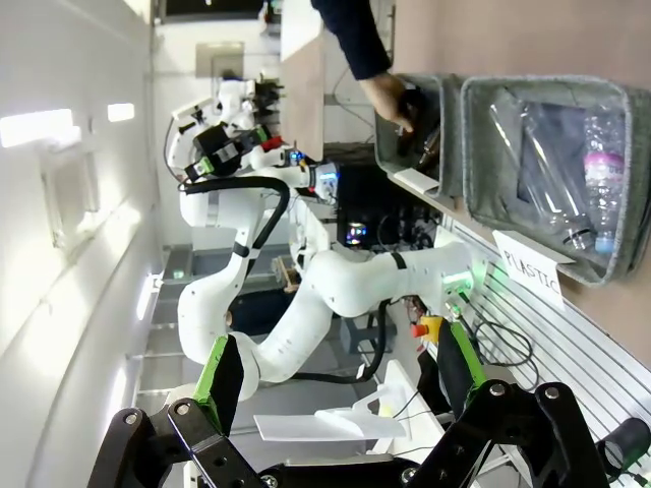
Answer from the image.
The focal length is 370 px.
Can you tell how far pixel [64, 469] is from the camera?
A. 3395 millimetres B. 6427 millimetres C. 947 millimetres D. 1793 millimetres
D.
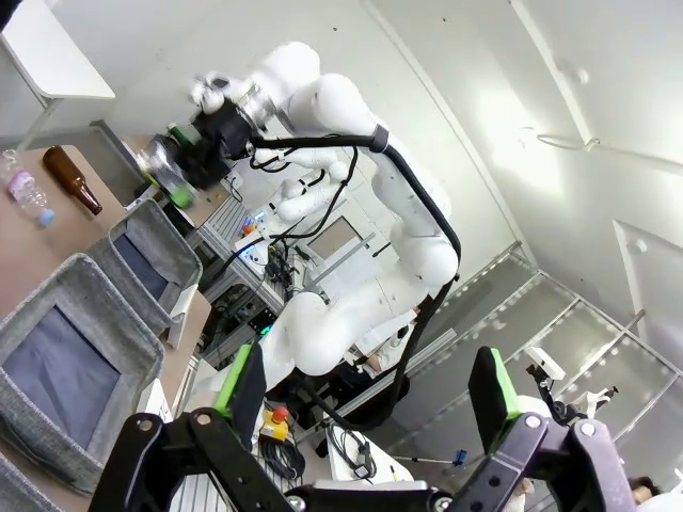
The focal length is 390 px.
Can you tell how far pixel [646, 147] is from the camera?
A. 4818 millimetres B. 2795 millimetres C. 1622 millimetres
C.
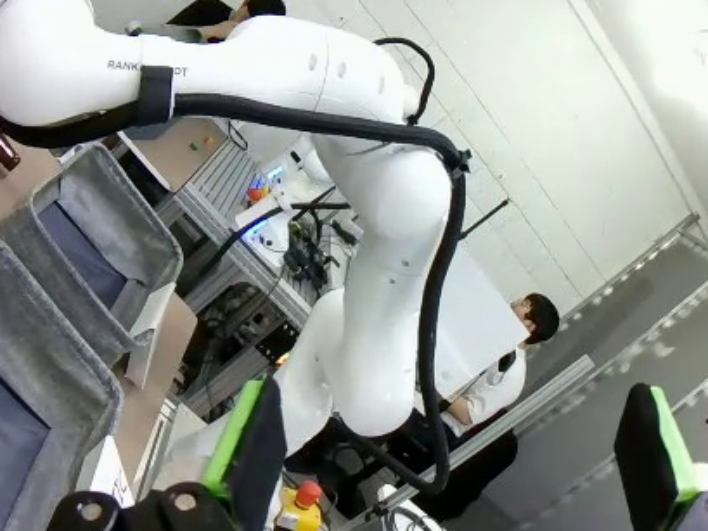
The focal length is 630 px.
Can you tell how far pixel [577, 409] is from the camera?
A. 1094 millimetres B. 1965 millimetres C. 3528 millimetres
C.
